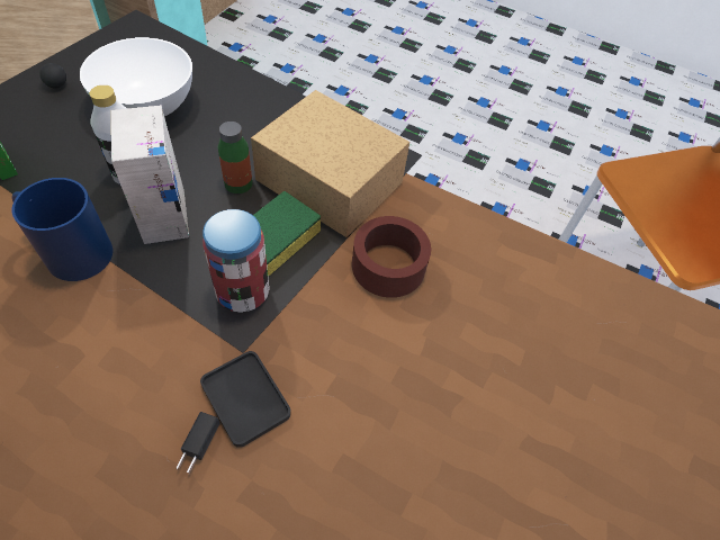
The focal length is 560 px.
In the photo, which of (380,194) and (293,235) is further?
(380,194)

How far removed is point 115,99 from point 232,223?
0.869ft

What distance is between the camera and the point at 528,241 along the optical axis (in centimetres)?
83.2

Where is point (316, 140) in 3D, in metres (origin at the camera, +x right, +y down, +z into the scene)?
(-0.062, -0.186, 0.797)

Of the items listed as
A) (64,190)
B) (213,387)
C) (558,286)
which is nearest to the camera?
(213,387)

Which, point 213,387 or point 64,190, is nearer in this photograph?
point 213,387

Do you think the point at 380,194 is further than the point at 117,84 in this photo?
No

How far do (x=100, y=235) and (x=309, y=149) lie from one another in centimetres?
30.1

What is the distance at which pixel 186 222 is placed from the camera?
779 millimetres

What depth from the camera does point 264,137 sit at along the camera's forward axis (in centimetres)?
79.2

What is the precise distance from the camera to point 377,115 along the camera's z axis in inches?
91.96

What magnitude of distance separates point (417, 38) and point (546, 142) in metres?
0.85

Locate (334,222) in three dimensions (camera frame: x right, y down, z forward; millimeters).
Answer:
(-36, -69, 800)

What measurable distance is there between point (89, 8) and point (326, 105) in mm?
1244

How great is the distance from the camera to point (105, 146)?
77.3 cm

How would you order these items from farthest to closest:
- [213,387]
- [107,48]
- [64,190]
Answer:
[107,48] > [64,190] > [213,387]

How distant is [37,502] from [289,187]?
19.33 inches

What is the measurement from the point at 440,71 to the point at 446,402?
85.36 inches

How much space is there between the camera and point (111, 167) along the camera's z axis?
0.81 meters

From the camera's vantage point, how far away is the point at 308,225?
773mm

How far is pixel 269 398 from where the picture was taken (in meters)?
0.66

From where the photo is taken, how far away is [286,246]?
75.1 centimetres

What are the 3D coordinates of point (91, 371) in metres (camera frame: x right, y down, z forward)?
(-0.321, 0.122, 0.665)
